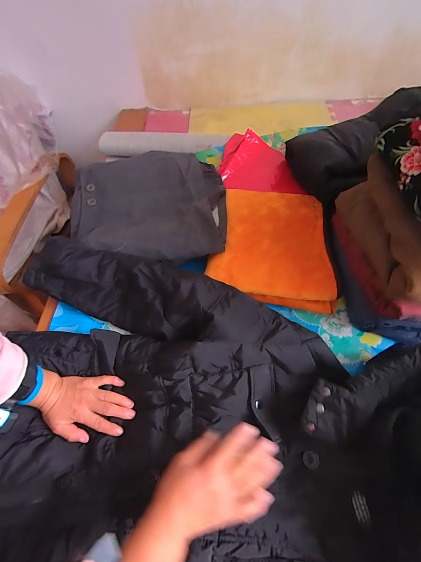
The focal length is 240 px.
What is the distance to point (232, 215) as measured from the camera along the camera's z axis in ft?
1.943

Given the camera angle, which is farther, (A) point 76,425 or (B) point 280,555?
(A) point 76,425

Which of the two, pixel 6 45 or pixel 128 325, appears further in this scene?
pixel 6 45

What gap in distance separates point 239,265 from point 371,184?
295 millimetres

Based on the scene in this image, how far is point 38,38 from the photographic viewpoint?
876 millimetres

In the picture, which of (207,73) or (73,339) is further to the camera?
(207,73)

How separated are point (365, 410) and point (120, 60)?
120.3cm

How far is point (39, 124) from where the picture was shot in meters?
0.990

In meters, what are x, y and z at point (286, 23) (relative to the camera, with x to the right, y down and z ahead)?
(0.215, -0.725, 0.672)

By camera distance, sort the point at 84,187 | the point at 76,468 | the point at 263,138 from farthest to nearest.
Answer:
the point at 263,138
the point at 84,187
the point at 76,468

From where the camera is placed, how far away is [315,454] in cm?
38.1

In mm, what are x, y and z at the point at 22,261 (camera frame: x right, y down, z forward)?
(-719, -73, 912)

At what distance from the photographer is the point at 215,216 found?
59.4 cm

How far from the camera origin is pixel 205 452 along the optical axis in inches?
12.80

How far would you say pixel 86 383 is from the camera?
1.485 ft

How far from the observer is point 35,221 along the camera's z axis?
101.7 centimetres

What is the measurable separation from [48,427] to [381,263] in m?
0.665

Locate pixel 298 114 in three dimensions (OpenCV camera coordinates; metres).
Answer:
(0.350, -0.666, 0.951)

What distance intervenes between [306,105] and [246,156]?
1.513ft

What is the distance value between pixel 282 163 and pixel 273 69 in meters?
0.395

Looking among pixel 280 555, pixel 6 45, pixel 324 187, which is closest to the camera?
pixel 280 555

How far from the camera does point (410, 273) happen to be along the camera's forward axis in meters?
0.348

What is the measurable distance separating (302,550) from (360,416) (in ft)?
0.640
